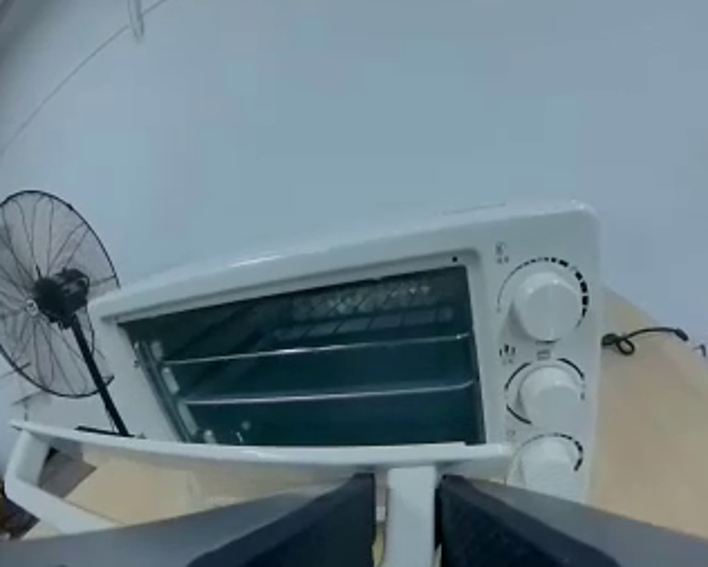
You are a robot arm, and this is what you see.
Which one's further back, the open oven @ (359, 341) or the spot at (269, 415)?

The spot at (269, 415)

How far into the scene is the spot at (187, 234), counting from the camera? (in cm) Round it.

128 centimetres

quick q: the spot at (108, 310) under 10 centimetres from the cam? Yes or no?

No

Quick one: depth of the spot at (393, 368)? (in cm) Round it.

26 centimetres

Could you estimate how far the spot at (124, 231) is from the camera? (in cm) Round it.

138 centimetres

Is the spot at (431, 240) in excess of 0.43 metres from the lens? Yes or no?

No

